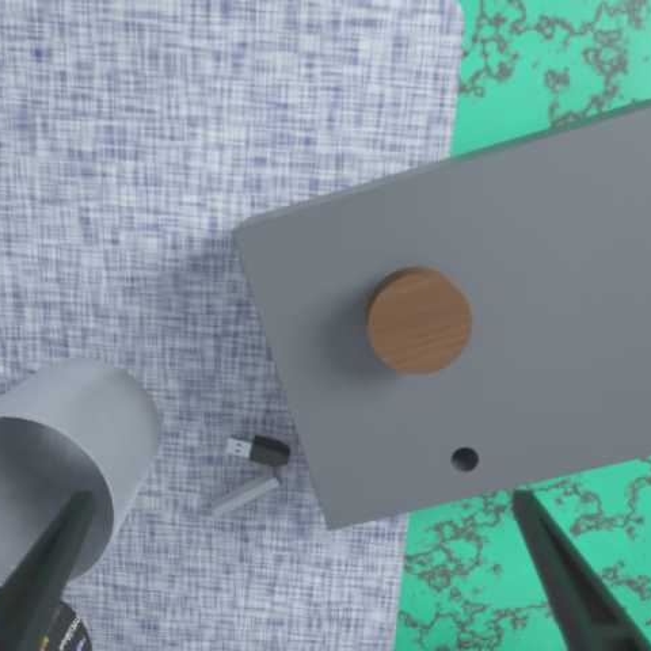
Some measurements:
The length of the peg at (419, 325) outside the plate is 16 mm.
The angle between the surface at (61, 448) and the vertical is 90 deg.
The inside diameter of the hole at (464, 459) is 12 mm.
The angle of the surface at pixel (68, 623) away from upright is 11 deg.
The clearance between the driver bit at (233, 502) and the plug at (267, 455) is 4 mm.
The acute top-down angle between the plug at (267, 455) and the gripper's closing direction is 14 deg.
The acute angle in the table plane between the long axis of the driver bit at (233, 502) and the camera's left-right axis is 30 deg.
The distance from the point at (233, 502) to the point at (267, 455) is 34 mm.
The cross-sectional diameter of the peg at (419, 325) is 38 mm.
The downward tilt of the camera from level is 74 deg.
